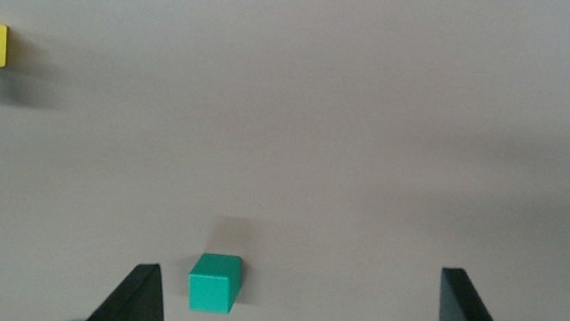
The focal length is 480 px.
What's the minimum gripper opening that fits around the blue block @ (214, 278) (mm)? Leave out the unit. 61
